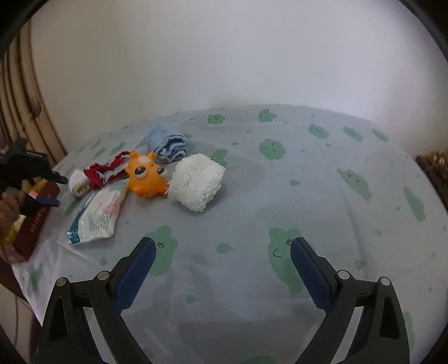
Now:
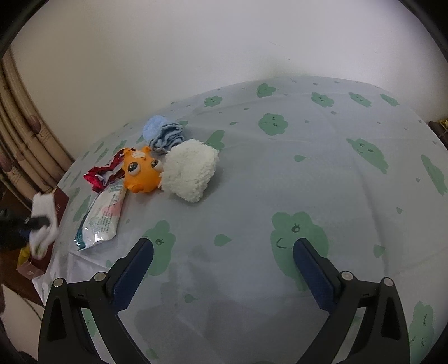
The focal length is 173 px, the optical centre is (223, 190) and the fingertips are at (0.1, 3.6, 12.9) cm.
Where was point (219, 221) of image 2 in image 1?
[221, 231]
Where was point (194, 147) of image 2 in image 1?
[204, 162]
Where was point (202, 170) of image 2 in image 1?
[211, 183]
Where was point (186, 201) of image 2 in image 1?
[189, 210]
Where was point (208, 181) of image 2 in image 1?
[214, 194]
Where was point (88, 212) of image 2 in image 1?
[85, 207]
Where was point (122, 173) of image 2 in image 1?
[122, 175]
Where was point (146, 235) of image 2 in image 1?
[149, 236]
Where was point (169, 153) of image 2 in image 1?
[179, 163]
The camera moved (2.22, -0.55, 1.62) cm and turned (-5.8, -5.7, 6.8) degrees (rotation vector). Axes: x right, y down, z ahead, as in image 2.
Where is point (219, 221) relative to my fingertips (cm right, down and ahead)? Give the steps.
Same point in image 1: (221, 231)
Lens distortion: small
Corrected for the turn = (221, 231) rotated by (5.8, 5.7, -6.8) degrees = (242, 212)
Shift in x = 242 - 219 = 23 px
Pixels from centre = 242 - 223 = 19 px
Depth = (focal length · move right - pixels from centre · move ahead) / shift = (173 · 2.22 - 19 · 1.62) / 23 = (384.06 - 30.78) / 23 = 353.28 / 23 = 15.4 cm
Right of the camera = (x - centre x) · depth / focal length = (219 - 223) · 15.4 / 173 = -0.4 cm
Down from the camera = (y - centre y) · depth / focal length = (221 - 190) · 15.4 / 173 = 2.8 cm
Offset = (right, down, depth) - fingertips = (-0.4, 2.8, 15.4) - (0.1, 3.6, 12.9) = (-0.5, -0.8, 2.5) cm
Between the fingers? no
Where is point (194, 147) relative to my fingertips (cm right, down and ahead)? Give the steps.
Same point in image 1: (204, 162)
Lens distortion: small
Corrected for the turn = (204, 162) rotated by (5.8, 5.7, -6.8) degrees = (217, 145)
Shift in x = 217 - 194 = 23 px
Pixels from centre = 217 - 223 = -6 px
Depth = (focal length · move right - pixels from centre · move ahead) / shift = (173 · 2.22 - (-6) · 1.62) / 23 = (384.06 - (-9.72)) / 23 = 393.78 / 23 = 17.1 cm
Right of the camera ≈ -2.9 cm
Down from the camera ≈ -4.4 cm
Offset = (right, down, depth) - fingertips = (-2.9, -4.4, 17.1) - (0.1, 3.6, 12.9) = (-3.0, -8.0, 4.2) cm
Between the fingers? no
